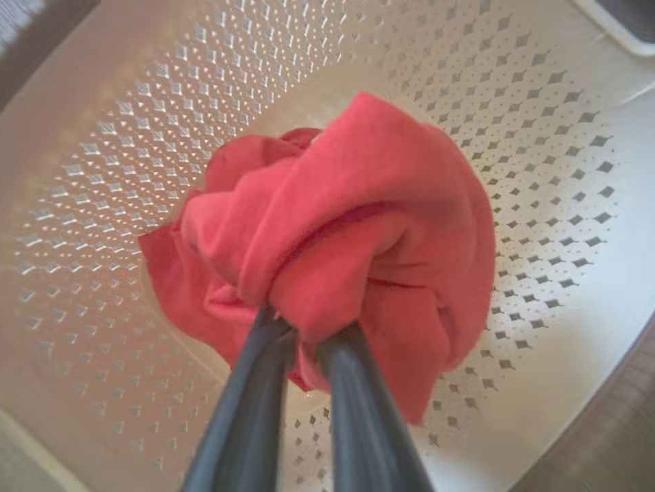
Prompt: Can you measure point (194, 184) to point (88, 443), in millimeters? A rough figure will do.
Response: around 146 mm

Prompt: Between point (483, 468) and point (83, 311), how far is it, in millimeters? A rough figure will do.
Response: around 217 mm

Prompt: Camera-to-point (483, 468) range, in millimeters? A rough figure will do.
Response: around 151 mm

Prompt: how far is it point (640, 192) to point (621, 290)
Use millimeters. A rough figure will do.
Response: around 45 mm

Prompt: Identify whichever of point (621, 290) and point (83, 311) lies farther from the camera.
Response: point (83, 311)

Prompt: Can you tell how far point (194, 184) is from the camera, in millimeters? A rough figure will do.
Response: around 209 mm

